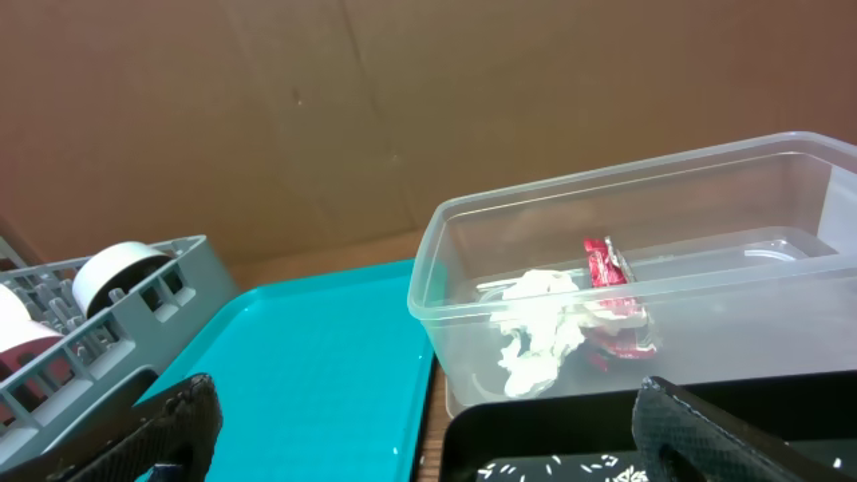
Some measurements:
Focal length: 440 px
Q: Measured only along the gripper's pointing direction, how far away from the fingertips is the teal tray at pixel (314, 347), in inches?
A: 11.5 in.
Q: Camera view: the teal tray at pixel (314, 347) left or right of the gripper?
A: Left.
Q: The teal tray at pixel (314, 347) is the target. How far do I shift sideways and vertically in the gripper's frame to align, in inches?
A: 4.6 in left / 8.6 in down.
